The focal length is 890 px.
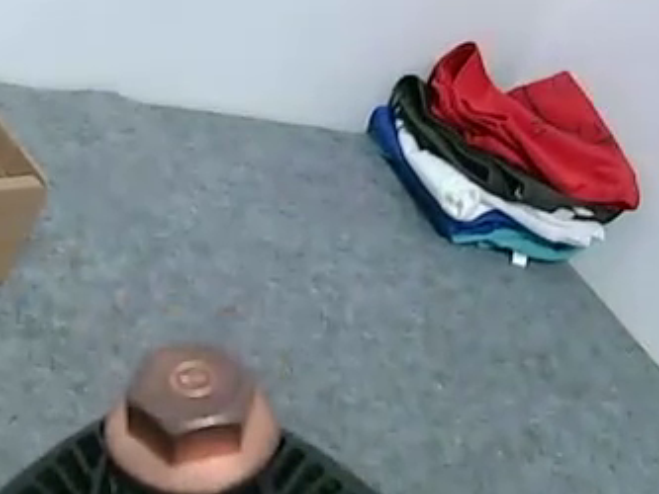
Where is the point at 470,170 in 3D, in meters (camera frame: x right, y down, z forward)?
(0.107, -0.058, 0.702)

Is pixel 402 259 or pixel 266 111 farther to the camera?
pixel 266 111

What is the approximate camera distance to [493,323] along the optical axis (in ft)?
2.130

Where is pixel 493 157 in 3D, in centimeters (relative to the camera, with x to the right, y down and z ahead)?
(12.6, -6.9, 71.2)

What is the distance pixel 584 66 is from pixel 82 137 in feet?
1.489

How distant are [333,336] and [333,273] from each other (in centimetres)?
6.4

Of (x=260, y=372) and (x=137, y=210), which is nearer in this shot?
(x=260, y=372)

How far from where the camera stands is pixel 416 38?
731mm

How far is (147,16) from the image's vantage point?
578 millimetres

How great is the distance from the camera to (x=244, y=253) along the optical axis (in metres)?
0.549

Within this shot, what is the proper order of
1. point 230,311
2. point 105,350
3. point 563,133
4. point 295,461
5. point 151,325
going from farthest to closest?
point 563,133, point 230,311, point 151,325, point 105,350, point 295,461

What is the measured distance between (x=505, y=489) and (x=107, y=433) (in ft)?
1.424

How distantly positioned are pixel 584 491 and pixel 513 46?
406 millimetres

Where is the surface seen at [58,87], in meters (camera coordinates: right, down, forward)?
(-0.178, -0.105, 0.578)

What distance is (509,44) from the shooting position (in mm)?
798

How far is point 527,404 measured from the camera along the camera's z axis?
59.2 centimetres

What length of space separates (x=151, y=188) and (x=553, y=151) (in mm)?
350

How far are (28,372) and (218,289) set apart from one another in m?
0.142

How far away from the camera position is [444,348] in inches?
23.23

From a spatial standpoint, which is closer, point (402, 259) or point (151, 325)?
point (151, 325)

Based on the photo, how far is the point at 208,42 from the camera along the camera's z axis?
2.033 feet

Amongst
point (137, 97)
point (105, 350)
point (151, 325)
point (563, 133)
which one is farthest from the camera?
point (563, 133)

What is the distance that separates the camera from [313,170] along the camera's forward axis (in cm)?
68.0
